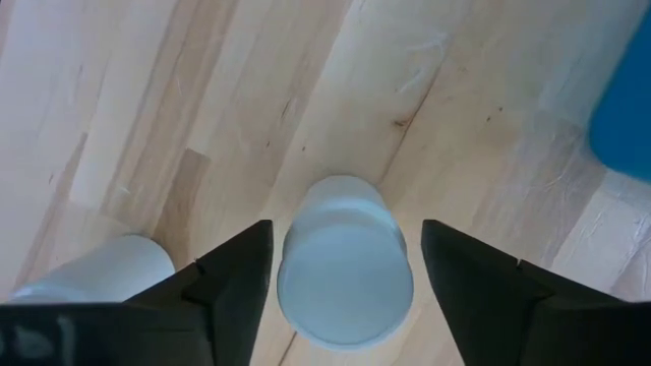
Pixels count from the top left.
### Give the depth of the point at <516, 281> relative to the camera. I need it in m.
0.067 m.

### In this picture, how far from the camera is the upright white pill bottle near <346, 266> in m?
0.085 m.

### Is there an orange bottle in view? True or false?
False.

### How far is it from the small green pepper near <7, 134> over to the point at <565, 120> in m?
Not in frame.

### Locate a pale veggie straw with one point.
No pale veggie straw in view.

